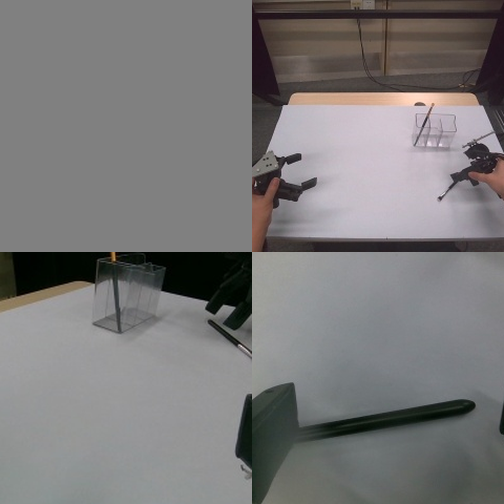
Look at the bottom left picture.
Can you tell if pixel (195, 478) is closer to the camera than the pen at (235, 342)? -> Yep.
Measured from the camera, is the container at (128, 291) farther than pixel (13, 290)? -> Nope.
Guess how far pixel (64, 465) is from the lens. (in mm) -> 207 mm.
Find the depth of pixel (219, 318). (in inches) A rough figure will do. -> Maybe 22 in.
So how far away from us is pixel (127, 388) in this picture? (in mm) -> Somewhere near 314 mm.
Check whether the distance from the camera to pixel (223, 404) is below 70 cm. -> Yep.
